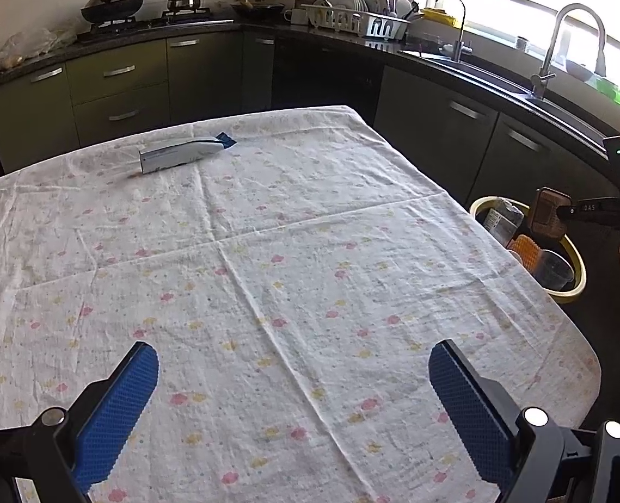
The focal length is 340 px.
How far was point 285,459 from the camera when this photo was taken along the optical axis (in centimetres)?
16.5

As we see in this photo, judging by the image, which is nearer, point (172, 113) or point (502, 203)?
point (502, 203)

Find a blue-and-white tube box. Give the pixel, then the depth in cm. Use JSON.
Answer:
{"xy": [184, 155], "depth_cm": 37.7}

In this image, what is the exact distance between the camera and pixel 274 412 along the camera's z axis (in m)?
0.187

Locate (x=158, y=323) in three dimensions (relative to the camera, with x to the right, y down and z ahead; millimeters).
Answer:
(-109, 52, 221)

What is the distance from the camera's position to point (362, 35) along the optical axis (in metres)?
1.165

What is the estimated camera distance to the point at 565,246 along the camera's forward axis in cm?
45.9

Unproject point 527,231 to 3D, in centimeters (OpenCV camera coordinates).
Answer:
(39.9, -3.7, 52.0)

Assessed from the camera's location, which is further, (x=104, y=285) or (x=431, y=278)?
(x=431, y=278)

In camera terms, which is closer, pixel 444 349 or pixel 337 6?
pixel 444 349

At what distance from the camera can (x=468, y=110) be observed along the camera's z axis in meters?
0.758

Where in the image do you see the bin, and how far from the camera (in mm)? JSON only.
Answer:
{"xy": [570, 250], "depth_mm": 448}

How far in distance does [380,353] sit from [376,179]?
243 millimetres

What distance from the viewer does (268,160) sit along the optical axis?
410 mm

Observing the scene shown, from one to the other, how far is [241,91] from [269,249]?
155.6cm

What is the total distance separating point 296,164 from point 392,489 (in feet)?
1.183

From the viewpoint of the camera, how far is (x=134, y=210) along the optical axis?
1.019ft

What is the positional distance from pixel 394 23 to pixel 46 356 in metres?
1.583

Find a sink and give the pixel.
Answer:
[570,116]

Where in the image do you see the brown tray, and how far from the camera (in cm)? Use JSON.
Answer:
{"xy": [547, 213], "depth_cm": 38.5}

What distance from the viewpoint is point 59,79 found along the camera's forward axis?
0.947m

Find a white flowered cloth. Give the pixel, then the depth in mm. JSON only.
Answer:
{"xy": [249, 288], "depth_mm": 257}
